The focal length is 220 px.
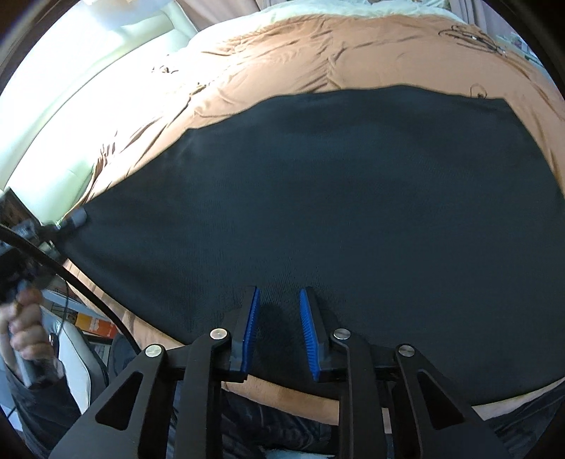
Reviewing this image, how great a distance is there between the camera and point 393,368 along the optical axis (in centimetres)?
6.2

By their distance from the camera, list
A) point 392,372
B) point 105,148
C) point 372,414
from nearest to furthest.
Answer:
point 372,414 < point 392,372 < point 105,148

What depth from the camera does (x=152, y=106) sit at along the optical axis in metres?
0.613

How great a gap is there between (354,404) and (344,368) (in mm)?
20

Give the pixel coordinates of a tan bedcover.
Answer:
[282, 53]

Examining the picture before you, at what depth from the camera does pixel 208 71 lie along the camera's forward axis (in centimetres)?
69.3

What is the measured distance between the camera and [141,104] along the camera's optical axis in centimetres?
62.2

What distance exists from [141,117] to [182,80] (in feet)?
0.869

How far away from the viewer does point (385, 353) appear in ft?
0.227

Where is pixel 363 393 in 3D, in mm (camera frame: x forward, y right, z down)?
(49, 24, 45)

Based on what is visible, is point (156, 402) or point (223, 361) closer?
point (156, 402)

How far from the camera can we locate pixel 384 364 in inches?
2.51

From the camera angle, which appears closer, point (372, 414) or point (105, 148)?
point (372, 414)

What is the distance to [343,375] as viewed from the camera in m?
0.065

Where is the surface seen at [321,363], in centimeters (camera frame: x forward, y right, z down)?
(6.8, 1.5, 4.4)

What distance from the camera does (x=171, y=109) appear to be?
0.617m

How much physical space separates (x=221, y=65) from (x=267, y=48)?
8.00 inches

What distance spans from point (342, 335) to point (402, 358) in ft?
0.085
